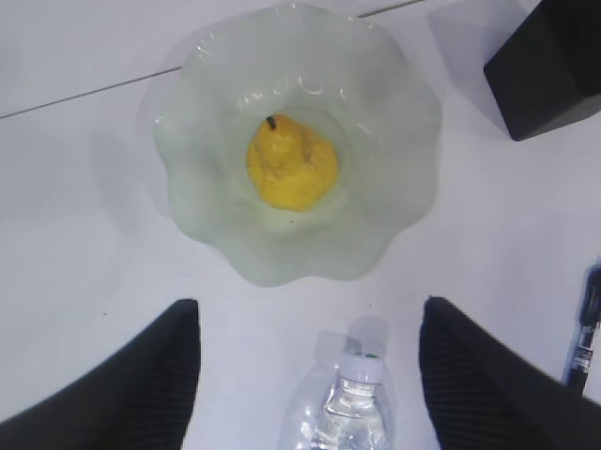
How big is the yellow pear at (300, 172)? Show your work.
Actual span ≈ 7.0 cm
Edges: (250, 144), (330, 189)
Span in the image = √((330 - 250)² + (189 - 144)²) = 92 px
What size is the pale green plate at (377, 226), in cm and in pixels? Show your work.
Actual span ≈ 21.0 cm
Edges: (186, 59), (410, 224)
Span in the image = √((410 - 186)² + (224 - 59)²) = 278 px
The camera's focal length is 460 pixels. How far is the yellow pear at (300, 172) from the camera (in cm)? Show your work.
Distance from the camera = focal length · actual span / span in the image = 460 · 7.0 / 92 = 35.0 cm
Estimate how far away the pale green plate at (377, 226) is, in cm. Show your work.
Distance from the camera = focal length · actual span / span in the image = 460 · 21.0 / 278 = 34.7 cm
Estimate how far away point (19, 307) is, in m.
0.385
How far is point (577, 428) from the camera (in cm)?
6.4
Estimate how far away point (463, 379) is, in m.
0.090
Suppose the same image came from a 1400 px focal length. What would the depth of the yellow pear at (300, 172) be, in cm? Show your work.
Distance from the camera = focal length · actual span / span in the image = 1400 · 7.0 / 92 = 106.5 cm
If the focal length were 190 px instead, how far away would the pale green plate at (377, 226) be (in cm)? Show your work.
Distance from the camera = focal length · actual span / span in the image = 190 · 21.0 / 278 = 14.4 cm
